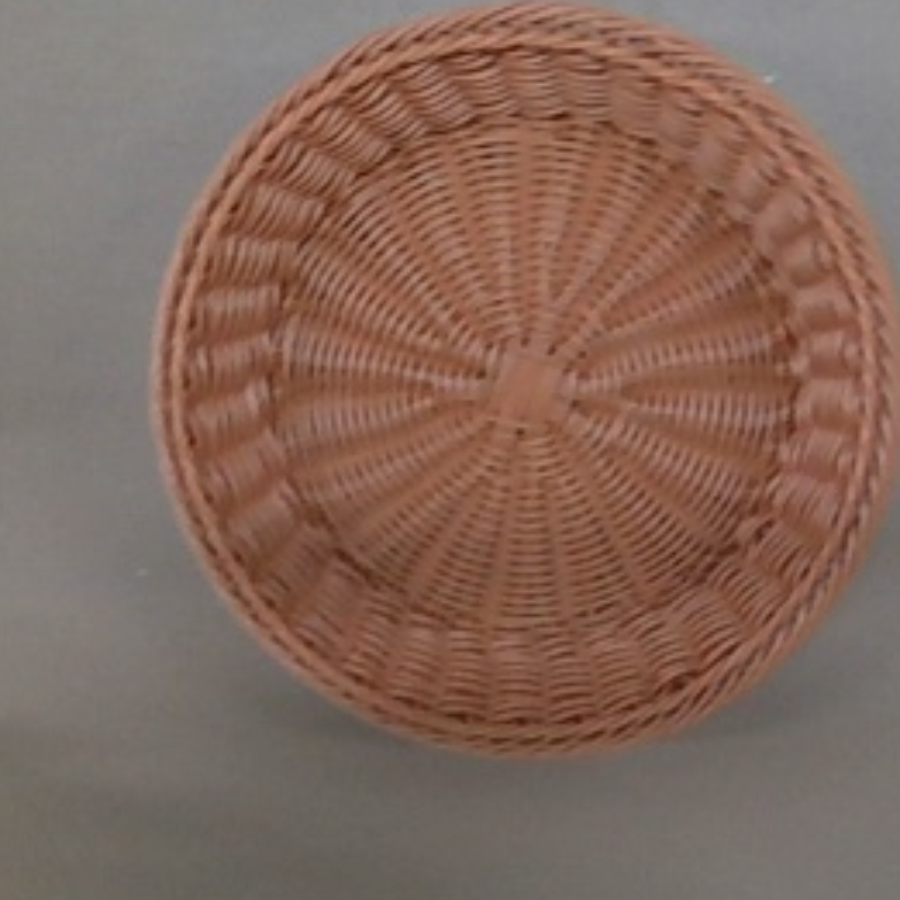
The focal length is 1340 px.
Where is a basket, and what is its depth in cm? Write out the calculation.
Pixel: (529, 356)
Edge pixels: (264, 114), (796, 646)
Apparent span = √((796 - 264)² + (646 - 114)²) = 752 px
Actual span ≈ 29.0 cm
Depth = focal length × actual span / apparent span = 1340 × 29.0 / 752 = 51.7 cm
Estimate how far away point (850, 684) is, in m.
0.594
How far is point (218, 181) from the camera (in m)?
0.508
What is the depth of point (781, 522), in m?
0.549
